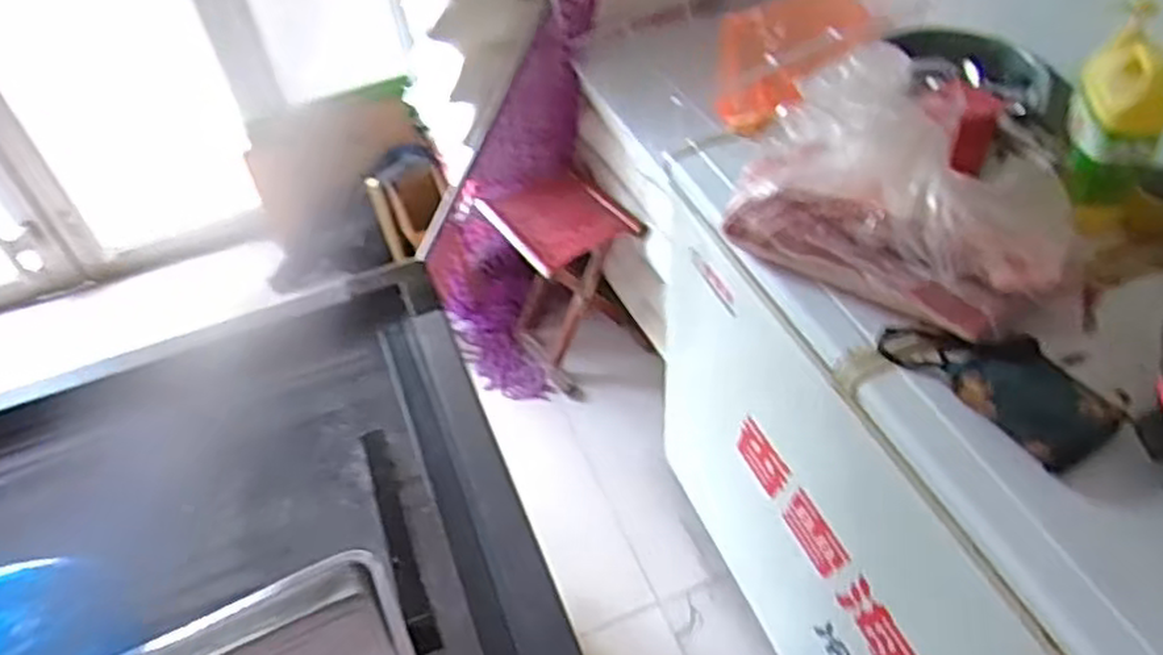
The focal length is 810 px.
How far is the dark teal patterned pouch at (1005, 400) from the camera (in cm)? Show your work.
Edge pixels: (891, 325), (1085, 458)
Actual size ≈ 25.0 cm
Size in pixels = √((1085 − 891)² + (458 − 325)²) = 235 px
Depth = focal length × actual size / size in pixels = 810 × 25.0 / 235 = 86.2 cm
